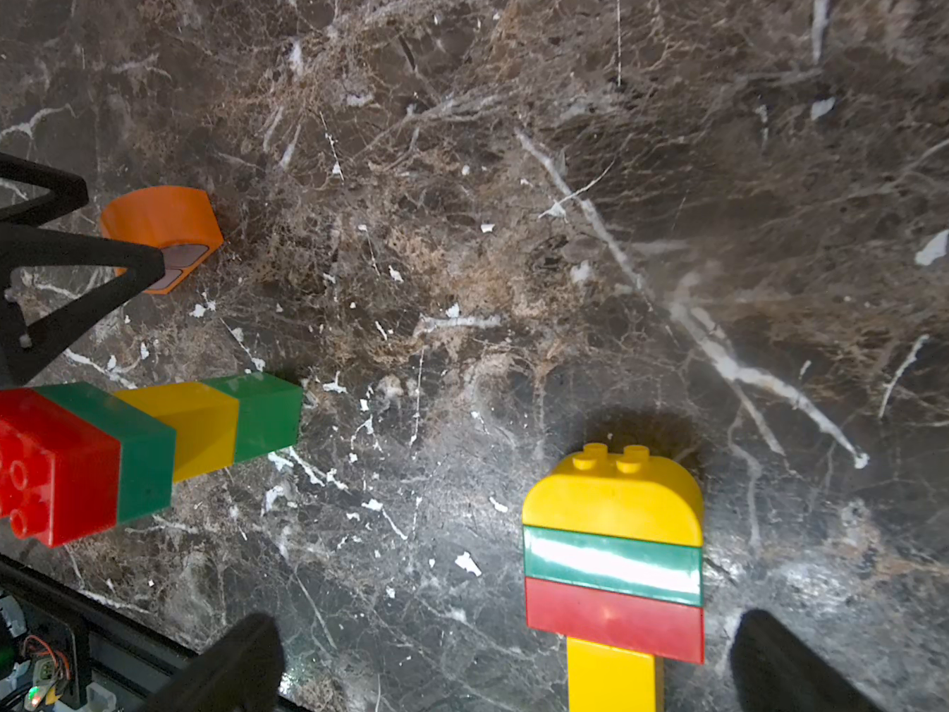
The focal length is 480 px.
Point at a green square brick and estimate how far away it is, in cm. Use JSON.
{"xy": [144, 436], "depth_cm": 17.8}
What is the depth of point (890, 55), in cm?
14.8
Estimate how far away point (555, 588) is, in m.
0.18
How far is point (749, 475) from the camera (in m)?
0.18
